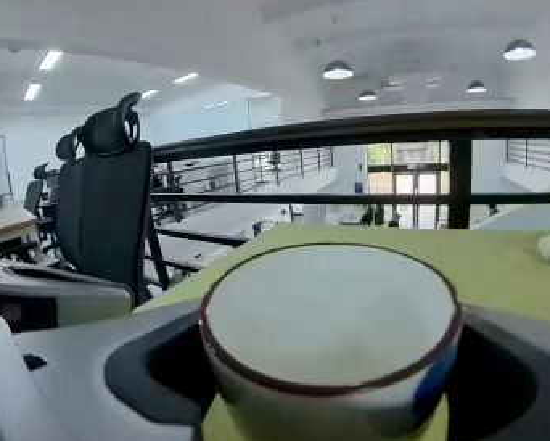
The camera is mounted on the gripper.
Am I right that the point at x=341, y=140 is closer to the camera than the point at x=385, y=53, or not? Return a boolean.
True
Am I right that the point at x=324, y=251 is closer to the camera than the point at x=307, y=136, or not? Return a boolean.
True
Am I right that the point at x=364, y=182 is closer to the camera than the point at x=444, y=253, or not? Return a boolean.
False
